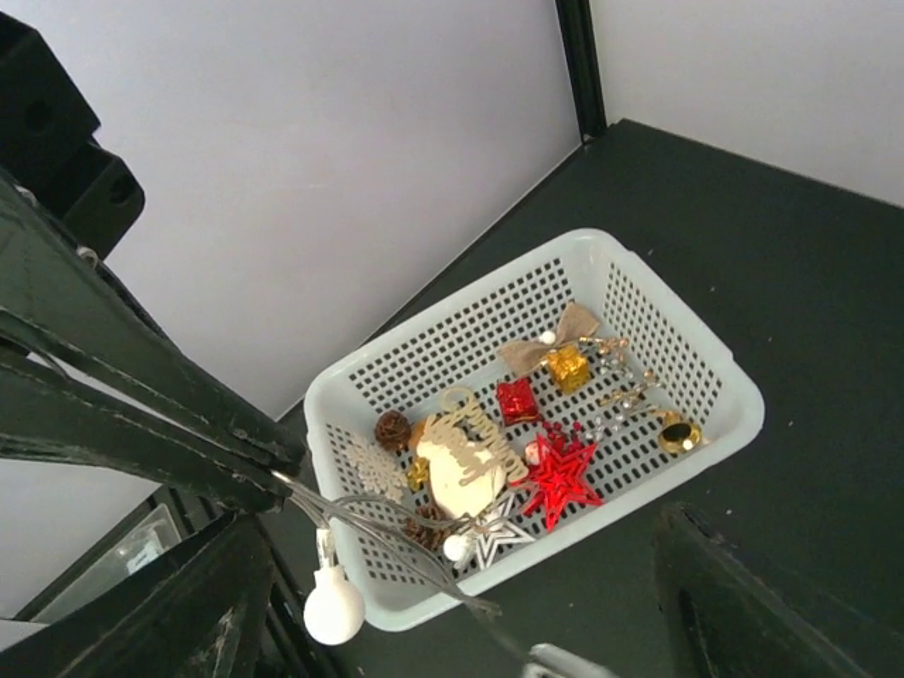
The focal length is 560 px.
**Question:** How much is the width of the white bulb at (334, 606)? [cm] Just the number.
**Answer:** 1.5

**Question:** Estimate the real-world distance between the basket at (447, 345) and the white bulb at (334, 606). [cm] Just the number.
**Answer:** 45.3

